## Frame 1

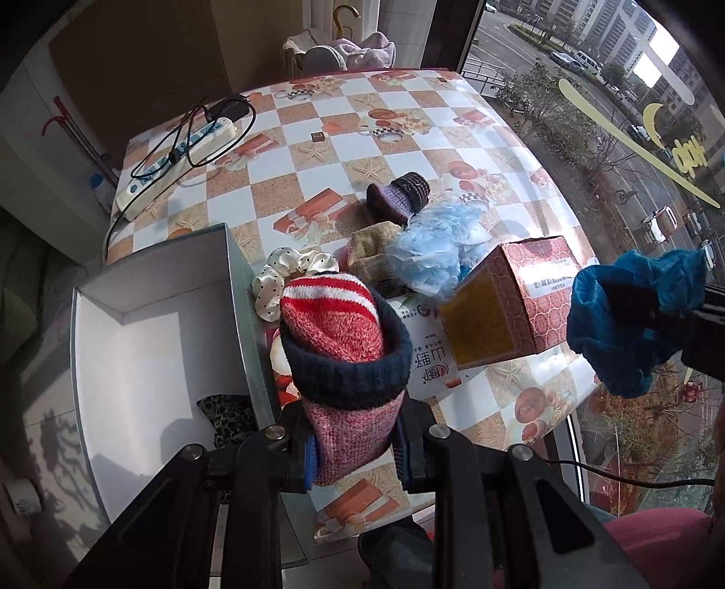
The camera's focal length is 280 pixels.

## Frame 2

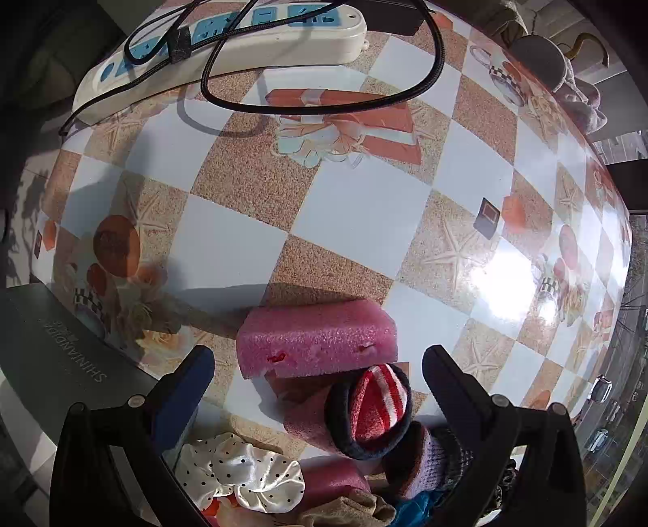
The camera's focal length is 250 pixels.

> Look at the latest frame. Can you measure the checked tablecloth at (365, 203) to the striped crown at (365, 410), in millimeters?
111 millimetres
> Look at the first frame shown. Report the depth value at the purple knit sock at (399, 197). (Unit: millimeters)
296 millimetres
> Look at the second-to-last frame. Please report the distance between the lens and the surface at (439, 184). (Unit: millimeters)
361 millimetres
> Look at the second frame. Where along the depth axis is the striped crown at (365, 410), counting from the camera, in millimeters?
112 millimetres
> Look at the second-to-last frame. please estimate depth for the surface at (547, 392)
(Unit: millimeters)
279 millimetres
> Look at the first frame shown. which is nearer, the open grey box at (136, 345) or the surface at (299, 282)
the surface at (299, 282)
